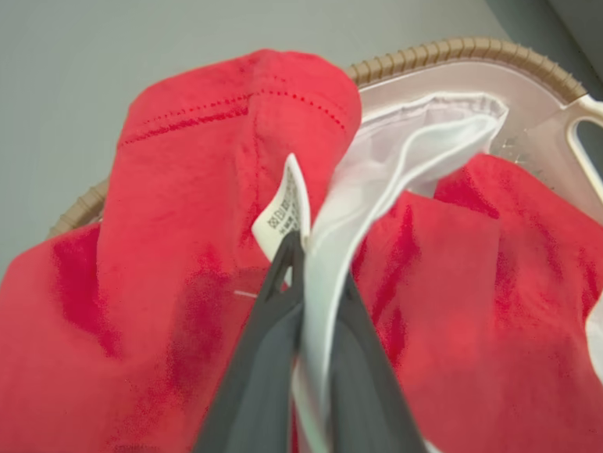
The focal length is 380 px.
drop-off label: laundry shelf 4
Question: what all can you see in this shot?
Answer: Red fabric with a white tag, a white strip of cloth, a pale basket with a tan rim, and dark gripper fingers.

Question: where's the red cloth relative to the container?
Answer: The red cloth is in the basket, with some of it draped over the rim.

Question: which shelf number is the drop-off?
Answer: Shelf 4

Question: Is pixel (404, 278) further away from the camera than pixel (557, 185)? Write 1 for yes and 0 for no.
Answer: 0

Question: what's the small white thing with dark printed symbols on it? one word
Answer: Tag

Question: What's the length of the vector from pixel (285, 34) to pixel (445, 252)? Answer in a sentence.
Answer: They're about 27.6 centimetres apart.

